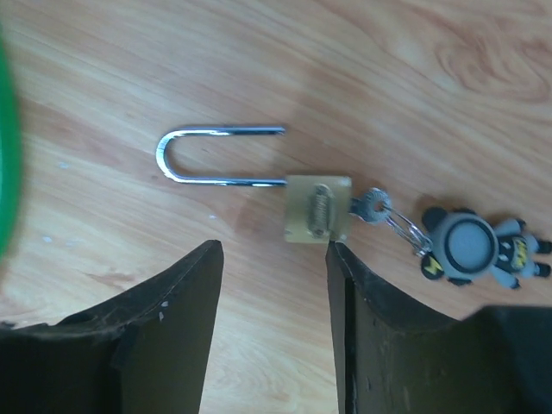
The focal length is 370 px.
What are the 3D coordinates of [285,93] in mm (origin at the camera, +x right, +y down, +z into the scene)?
(4, -44, 144)

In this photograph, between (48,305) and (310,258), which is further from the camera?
(48,305)

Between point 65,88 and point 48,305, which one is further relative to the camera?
point 48,305

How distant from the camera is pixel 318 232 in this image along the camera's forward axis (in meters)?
0.154

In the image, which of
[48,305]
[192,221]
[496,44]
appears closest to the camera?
[496,44]

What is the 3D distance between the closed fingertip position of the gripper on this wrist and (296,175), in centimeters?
3.3

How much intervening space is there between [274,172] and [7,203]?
0.388 ft

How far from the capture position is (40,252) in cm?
18.2

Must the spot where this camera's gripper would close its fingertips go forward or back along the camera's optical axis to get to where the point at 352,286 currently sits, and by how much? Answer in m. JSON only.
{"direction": "back", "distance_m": 0.057}

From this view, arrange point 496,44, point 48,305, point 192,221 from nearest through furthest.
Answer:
point 496,44 < point 192,221 < point 48,305

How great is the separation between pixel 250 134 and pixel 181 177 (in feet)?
0.118

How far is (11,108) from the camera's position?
0.150 m

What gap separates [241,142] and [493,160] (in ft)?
0.338

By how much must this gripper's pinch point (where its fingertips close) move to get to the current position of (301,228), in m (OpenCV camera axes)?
(0.013, -0.008, 0.009)

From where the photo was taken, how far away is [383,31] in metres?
0.133

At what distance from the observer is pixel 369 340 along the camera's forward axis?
0.062 metres

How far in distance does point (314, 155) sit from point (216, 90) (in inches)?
1.85

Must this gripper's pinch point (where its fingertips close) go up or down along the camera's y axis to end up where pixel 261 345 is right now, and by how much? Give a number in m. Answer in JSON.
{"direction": "down", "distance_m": 0.055}

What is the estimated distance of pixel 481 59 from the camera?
0.438ft

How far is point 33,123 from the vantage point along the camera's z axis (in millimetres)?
157

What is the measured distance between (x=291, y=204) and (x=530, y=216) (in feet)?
0.338

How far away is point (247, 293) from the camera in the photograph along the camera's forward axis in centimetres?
18.1

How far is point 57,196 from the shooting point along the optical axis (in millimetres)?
169

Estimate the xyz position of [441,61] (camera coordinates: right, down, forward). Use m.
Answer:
(0.061, -0.054, 0.135)

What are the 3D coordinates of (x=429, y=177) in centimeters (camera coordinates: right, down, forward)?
(6.4, -1.2, 15.2)

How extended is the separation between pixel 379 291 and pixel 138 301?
0.188 ft

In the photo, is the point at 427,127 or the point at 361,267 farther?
the point at 427,127
